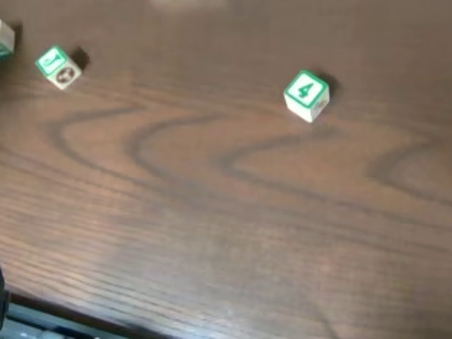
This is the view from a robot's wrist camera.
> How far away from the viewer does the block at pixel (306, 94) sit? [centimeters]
41.2 centimeters
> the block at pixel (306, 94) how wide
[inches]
1.4 inches
